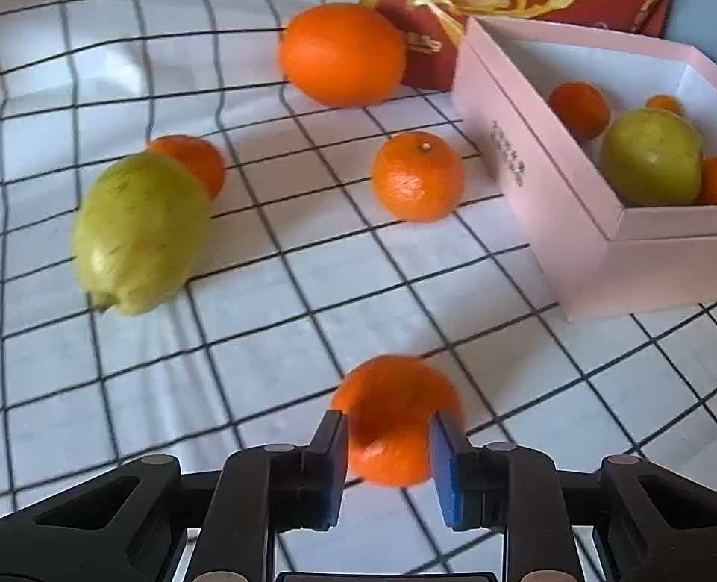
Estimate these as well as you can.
Input: Which object, point (712, 441) or point (522, 100), has more distance to the camera?
Output: Point (522, 100).
Input: Give me the range from the camera to point (100, 147).
Output: Roughly 29.6 cm.
Input: Point (451, 363) — depth?
Output: Roughly 22.7 cm.
Input: How much distance separates the camera from point (599, 98)?
Output: Roughly 32.4 cm.
